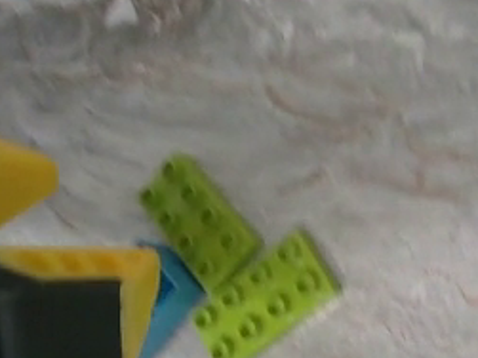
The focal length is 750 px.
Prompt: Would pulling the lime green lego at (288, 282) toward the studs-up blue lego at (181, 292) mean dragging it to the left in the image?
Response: Yes.

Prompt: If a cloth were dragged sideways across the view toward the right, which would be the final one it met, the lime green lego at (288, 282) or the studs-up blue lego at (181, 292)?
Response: The lime green lego.

